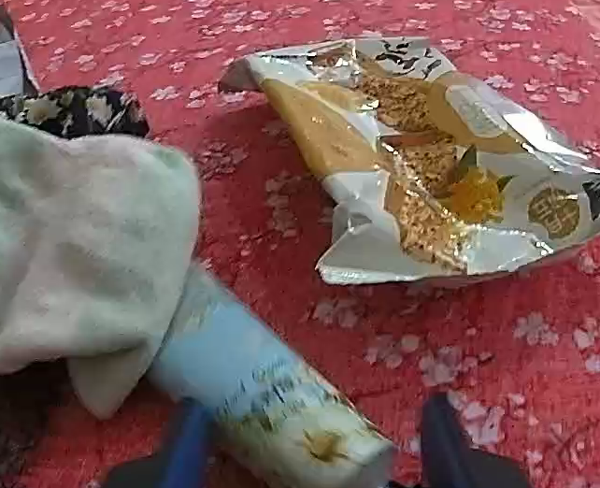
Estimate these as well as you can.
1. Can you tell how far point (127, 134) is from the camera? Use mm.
Approx. 161 millimetres.
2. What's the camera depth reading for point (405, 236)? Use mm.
Approx. 142 millimetres.
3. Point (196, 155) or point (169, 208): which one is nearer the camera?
Point (169, 208).
